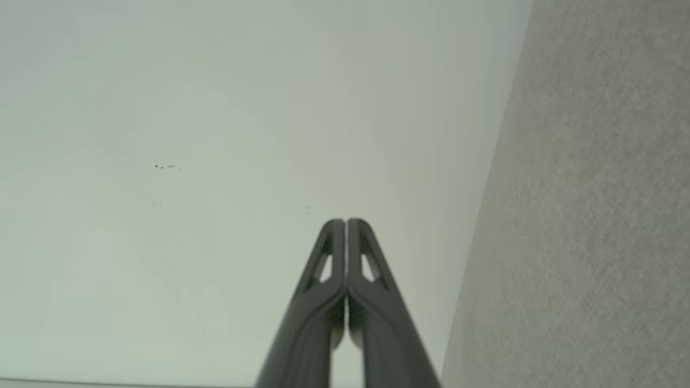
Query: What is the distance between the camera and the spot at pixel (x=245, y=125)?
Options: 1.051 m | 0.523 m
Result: 0.523 m
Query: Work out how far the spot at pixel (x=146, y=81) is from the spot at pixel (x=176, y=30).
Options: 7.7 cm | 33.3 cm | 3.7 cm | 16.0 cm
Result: 7.7 cm
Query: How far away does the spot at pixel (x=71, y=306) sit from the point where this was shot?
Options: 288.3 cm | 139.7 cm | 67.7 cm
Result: 67.7 cm
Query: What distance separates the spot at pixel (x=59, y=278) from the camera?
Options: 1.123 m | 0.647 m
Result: 0.647 m
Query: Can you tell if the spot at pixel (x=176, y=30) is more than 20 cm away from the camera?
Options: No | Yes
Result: Yes
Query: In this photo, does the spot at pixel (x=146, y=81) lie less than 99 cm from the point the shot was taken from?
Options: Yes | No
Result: Yes
